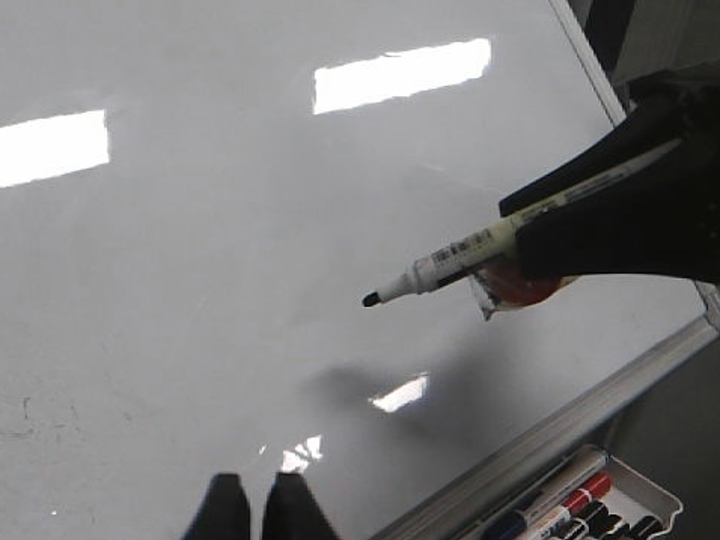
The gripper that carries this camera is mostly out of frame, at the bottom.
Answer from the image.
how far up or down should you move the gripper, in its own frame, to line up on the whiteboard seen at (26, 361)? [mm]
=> Down: 36 mm.
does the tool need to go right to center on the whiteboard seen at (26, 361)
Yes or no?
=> No.
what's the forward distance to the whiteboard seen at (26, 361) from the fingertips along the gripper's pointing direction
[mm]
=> 144 mm.
